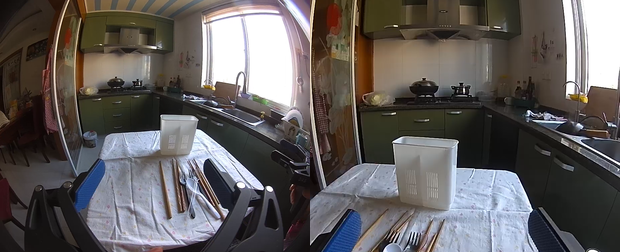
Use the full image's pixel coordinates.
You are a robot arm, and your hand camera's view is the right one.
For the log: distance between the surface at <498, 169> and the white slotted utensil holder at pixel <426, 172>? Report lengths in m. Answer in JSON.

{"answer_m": 1.286}

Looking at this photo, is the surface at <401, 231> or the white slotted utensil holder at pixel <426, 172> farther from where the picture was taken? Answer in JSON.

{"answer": "white slotted utensil holder at pixel <426, 172>"}

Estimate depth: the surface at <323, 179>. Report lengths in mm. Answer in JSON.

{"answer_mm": 1142}

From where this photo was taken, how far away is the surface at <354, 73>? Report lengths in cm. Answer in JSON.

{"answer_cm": 185.7}

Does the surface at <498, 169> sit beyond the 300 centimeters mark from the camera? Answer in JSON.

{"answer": false}

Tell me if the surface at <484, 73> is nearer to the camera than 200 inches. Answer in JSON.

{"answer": true}

